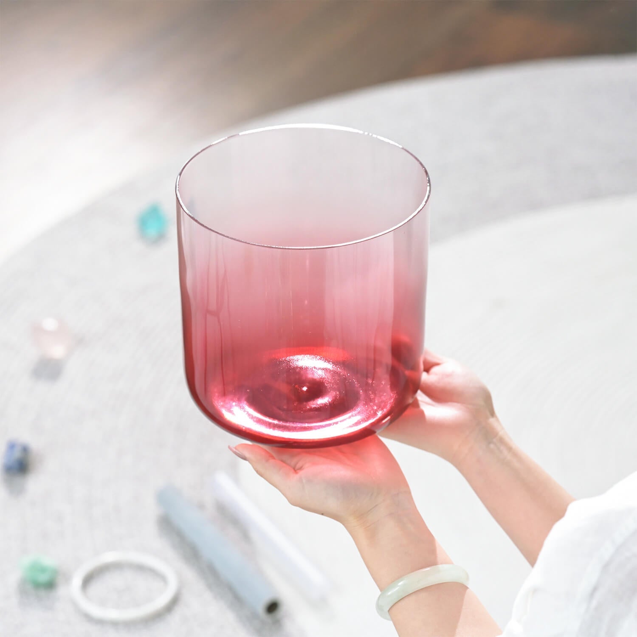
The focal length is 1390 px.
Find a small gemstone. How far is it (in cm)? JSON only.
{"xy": [53, 338], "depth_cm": 152.6}
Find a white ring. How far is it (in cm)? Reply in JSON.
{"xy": [123, 612], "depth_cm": 122.7}
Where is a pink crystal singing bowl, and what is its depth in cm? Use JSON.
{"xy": [303, 282], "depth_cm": 91.8}
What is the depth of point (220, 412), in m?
0.981
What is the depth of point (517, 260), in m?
1.623
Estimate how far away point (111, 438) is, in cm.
141.8
